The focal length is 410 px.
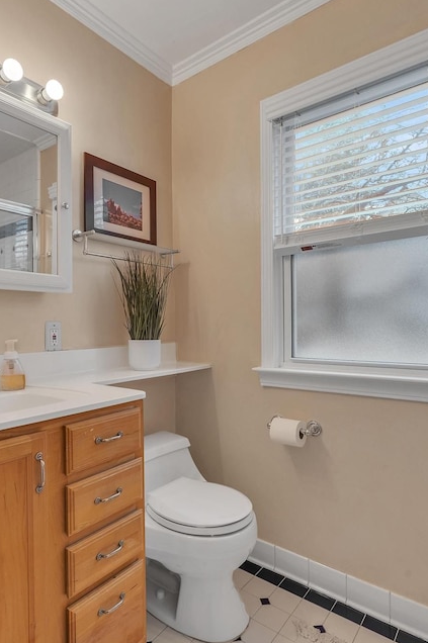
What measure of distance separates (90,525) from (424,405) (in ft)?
3.99

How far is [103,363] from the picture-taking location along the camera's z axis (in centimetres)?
185

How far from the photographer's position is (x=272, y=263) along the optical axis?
6.22 ft

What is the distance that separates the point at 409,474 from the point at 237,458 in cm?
77

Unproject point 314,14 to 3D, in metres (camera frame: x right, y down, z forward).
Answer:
(0.42, -1.31, 1.80)

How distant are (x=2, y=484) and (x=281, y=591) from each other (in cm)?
140

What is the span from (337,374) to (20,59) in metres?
1.76

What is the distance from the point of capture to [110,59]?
1.94 m

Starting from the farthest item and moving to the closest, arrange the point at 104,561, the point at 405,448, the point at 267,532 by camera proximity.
1. the point at 267,532
2. the point at 405,448
3. the point at 104,561

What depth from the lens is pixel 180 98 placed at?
2.26 m

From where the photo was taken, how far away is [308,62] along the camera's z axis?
1.81m

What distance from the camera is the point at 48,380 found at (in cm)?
159

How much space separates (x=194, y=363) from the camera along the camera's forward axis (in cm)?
217

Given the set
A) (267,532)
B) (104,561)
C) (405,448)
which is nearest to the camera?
(104,561)

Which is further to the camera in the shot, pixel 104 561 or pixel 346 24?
pixel 346 24

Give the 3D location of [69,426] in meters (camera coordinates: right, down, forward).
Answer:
(-0.39, 0.28, 1.07)

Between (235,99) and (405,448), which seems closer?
(405,448)

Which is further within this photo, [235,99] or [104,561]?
[235,99]

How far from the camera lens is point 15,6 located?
5.12 feet

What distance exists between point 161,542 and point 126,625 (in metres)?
0.28

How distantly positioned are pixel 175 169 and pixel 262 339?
1.08m

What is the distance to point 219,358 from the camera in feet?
6.87

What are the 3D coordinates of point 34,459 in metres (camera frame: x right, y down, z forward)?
(-0.45, 0.34, 0.99)
